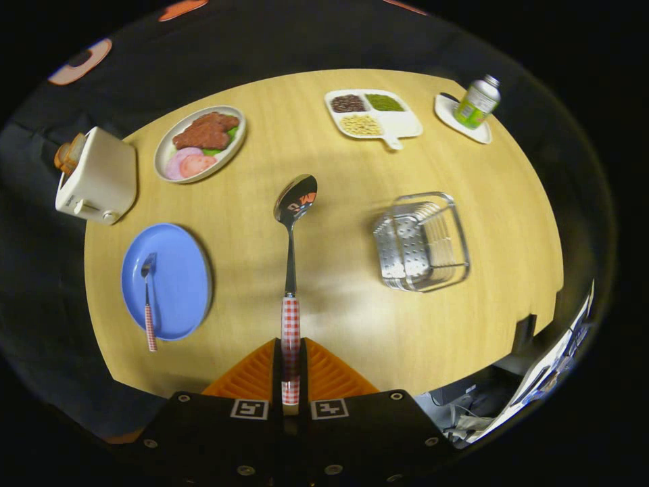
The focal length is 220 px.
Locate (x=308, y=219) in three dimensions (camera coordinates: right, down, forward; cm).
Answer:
(-2.2, -3.8, 30.6)

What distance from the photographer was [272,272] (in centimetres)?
29.6

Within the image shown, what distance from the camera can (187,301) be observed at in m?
0.28

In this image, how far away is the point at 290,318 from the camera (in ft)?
0.43

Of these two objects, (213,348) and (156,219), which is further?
(156,219)

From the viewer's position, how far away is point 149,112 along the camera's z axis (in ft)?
1.44

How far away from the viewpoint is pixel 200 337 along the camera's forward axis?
279mm

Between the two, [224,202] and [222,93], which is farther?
[222,93]

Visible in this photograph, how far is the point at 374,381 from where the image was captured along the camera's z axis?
257mm

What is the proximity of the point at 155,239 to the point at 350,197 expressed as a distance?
13.02 inches

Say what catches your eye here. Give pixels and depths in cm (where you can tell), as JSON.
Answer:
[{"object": "bottle", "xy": [477, 101]}, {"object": "wire cutlery holder", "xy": [422, 241]}, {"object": "fork", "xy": [148, 297], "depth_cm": 25.9}, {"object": "divided tray", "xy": [373, 113], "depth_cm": 32.7}, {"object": "spoon", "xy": [291, 270]}]

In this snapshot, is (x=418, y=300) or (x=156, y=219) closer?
(x=418, y=300)

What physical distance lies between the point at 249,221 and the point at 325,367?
0.26m

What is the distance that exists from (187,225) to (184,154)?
164mm

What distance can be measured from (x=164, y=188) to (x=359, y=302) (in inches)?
16.25

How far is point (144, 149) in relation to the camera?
361mm

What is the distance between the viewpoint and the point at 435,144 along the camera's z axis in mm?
321

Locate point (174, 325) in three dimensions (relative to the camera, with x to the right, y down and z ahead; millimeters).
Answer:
(-237, 151, 275)
